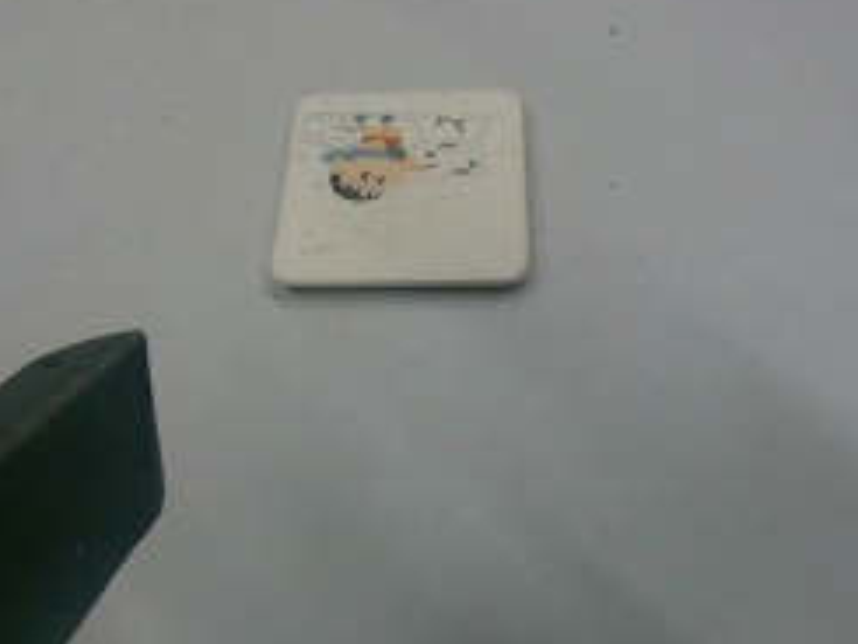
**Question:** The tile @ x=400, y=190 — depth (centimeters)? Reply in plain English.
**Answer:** The tile @ x=400, y=190 is at a depth of 18.0cm.

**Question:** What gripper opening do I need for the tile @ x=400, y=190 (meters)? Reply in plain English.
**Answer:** Width-wise, the tile @ x=400, y=190 comes in at 0.058m.

